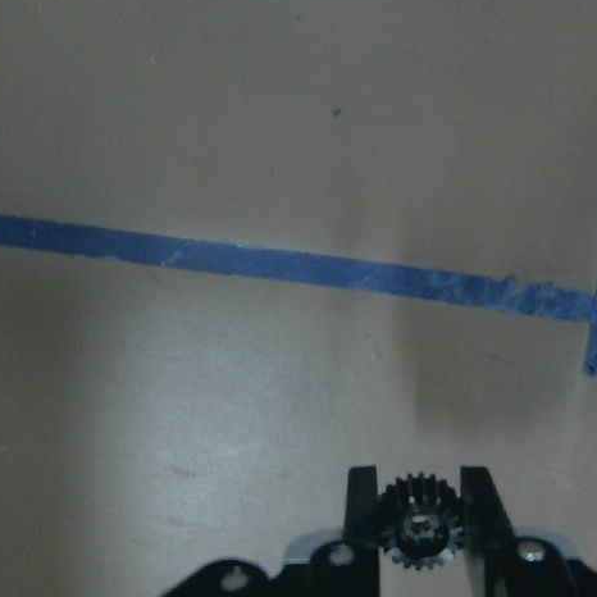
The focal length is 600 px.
From the fingertips, the distance to the small black toothed bearing gear @ <420, 536> comes to 11 mm.
